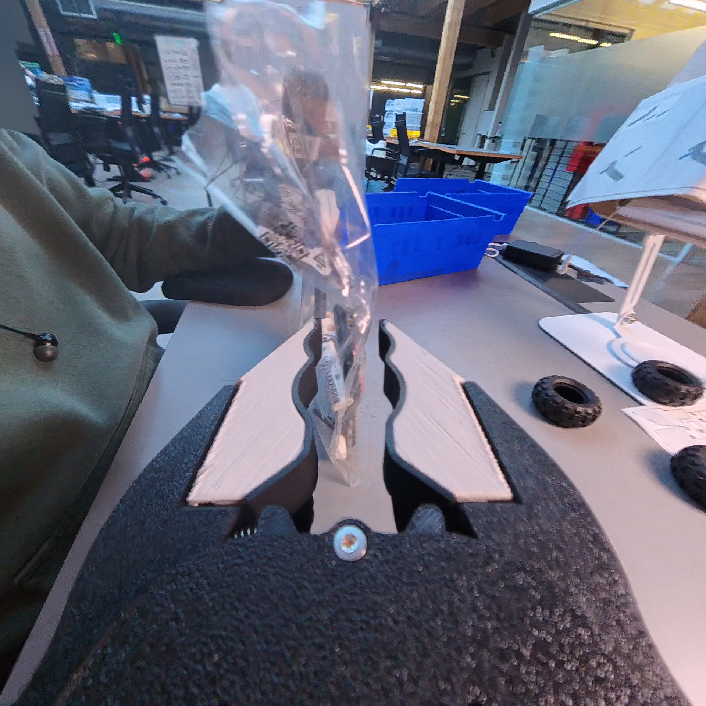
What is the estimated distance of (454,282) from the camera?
53.2 centimetres

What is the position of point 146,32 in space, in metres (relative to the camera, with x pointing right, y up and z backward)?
(-3.246, 5.037, -4.656)

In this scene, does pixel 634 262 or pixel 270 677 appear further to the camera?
pixel 634 262

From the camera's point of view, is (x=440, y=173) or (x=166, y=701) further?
(x=440, y=173)

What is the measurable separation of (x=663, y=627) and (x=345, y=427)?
209 mm

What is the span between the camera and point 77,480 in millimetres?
194

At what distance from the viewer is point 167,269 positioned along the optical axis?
0.422 meters

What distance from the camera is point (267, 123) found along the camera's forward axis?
0.350 feet

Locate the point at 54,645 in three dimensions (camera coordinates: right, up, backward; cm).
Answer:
(-4.4, -4.3, -4.3)

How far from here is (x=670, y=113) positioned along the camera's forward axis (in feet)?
1.034

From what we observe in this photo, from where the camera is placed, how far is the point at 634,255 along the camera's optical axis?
316.1 centimetres

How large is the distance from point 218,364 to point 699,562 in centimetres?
40.8

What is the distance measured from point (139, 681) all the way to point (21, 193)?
38.2 cm

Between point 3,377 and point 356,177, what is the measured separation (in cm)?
24.3

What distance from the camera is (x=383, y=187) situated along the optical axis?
263.1 centimetres

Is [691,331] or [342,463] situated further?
[691,331]

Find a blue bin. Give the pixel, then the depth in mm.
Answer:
(439, 236), 479 mm

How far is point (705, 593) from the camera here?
7.10 inches
